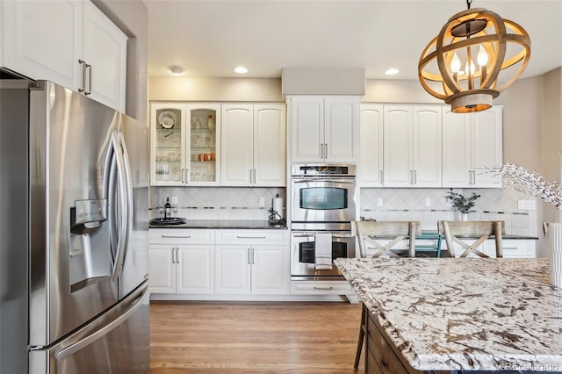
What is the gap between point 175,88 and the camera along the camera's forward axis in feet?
12.4

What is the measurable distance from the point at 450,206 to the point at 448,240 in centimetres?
223

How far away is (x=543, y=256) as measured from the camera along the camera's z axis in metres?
3.55

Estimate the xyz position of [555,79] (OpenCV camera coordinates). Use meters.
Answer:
(3.12, -1.22, 3.41)

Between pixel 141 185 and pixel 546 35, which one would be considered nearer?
pixel 141 185

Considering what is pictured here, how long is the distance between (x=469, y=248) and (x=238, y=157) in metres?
2.61

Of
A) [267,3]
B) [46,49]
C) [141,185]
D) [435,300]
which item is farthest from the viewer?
[267,3]

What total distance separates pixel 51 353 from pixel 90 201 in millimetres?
633

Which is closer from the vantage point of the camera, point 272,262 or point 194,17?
point 194,17

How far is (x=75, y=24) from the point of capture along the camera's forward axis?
1.55 m

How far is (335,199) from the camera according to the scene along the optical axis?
11.4 ft

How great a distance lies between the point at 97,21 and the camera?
1736 millimetres

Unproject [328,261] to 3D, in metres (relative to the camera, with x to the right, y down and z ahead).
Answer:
(0.54, 0.84, 3.38)

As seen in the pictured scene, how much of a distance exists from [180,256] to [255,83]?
7.47 feet

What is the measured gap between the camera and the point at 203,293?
3.39m

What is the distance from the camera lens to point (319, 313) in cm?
312

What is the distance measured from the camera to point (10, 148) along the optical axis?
1.17m

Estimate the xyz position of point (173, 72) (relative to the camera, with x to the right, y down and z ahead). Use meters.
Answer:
(-1.28, -1.37, 3.57)

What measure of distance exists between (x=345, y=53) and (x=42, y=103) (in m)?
2.71

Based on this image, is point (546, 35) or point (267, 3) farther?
point (546, 35)

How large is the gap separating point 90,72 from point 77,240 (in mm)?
938

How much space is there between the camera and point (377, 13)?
238 centimetres

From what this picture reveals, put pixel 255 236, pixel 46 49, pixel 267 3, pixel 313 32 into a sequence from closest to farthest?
1. pixel 46 49
2. pixel 267 3
3. pixel 313 32
4. pixel 255 236
